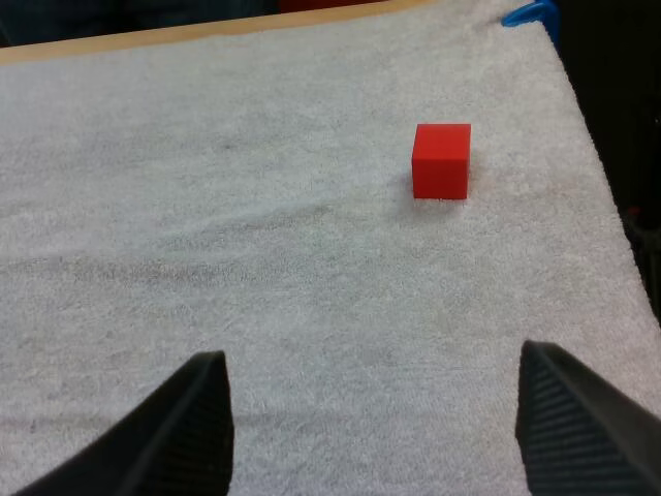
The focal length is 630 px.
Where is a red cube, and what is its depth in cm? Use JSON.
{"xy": [441, 159], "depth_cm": 43.1}
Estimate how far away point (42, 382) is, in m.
0.391
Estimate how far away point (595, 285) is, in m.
0.387
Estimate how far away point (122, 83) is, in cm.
62.5
